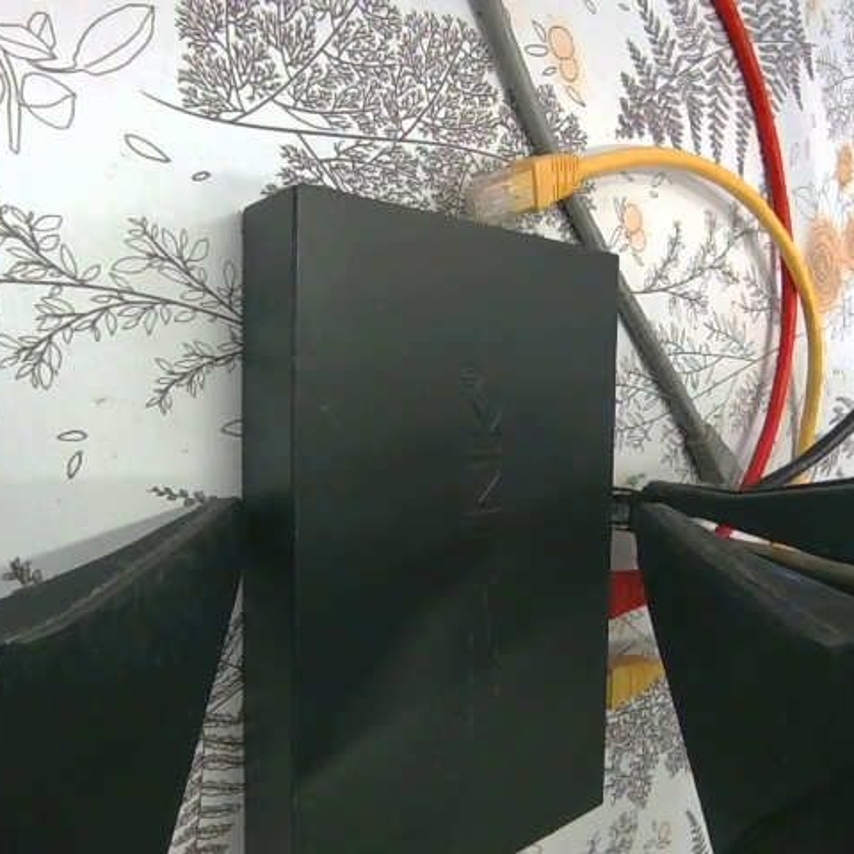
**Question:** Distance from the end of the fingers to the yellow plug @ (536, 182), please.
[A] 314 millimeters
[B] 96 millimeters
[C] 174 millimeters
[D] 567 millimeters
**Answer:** B

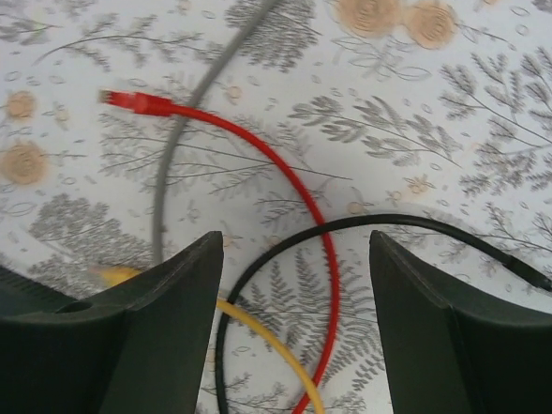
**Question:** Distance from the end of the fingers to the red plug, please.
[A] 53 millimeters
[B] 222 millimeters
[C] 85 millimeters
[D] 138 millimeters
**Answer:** D

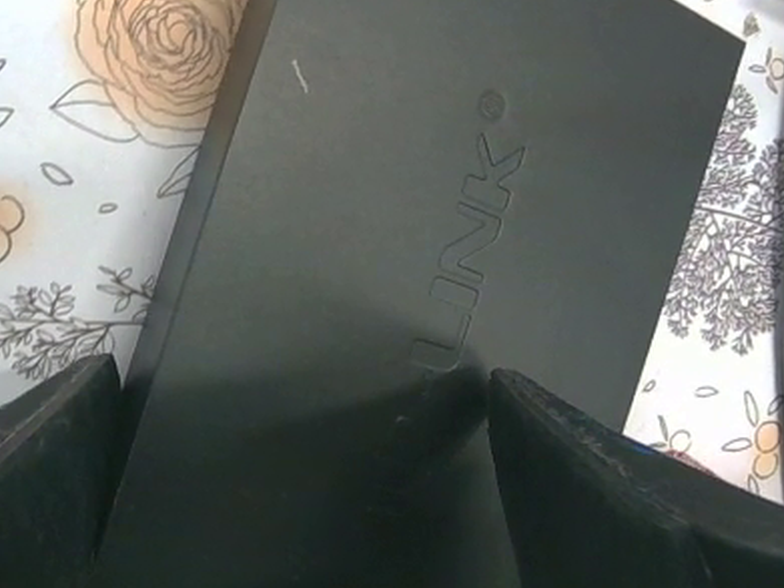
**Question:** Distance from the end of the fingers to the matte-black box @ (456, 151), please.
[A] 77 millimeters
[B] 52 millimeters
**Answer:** B

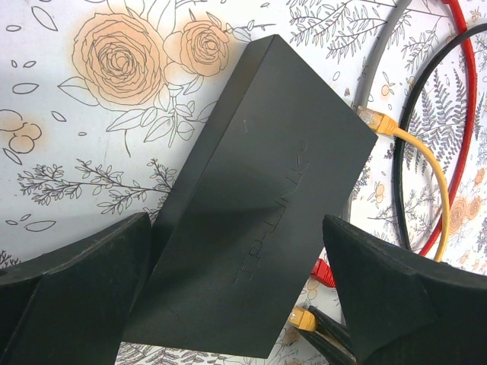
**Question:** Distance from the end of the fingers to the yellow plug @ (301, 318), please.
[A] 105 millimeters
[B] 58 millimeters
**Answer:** A

